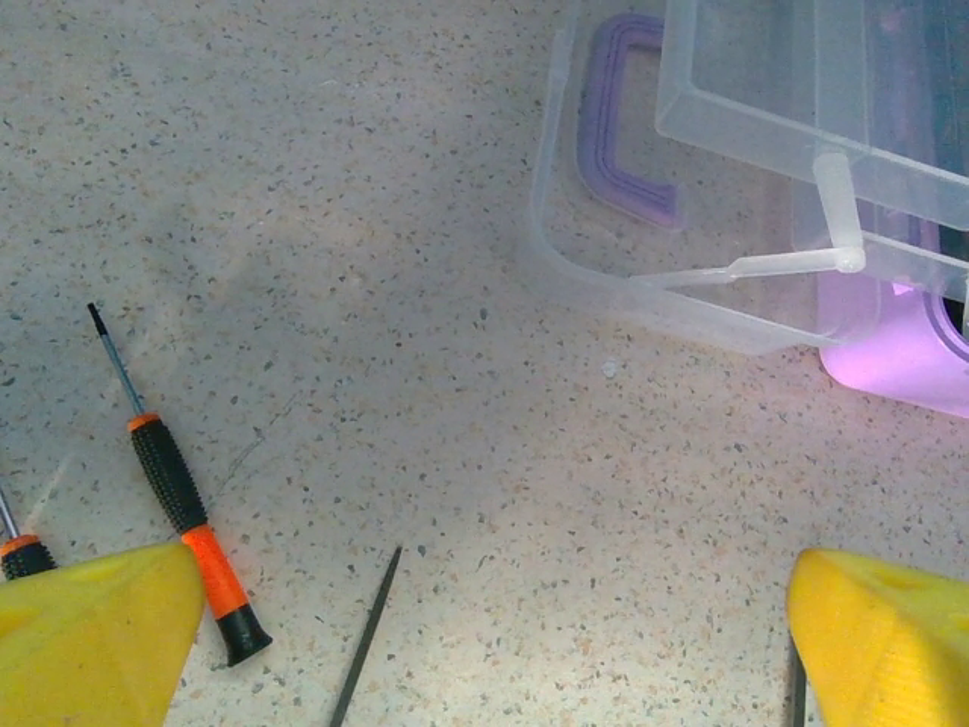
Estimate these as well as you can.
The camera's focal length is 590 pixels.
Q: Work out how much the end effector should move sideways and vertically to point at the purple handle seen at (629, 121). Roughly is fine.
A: 72 mm to the right, 44 mm up
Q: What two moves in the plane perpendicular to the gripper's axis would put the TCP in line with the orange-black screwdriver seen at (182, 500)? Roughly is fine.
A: 111 mm to the left, 66 mm down
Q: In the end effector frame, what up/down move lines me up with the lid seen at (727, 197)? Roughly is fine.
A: 8 mm up
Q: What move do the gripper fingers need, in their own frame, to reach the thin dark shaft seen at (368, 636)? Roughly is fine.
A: 46 mm to the left, 117 mm down, 80 mm forward
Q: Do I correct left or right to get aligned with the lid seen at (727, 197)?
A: Right
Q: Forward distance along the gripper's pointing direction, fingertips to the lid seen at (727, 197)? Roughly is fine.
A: ~260 mm
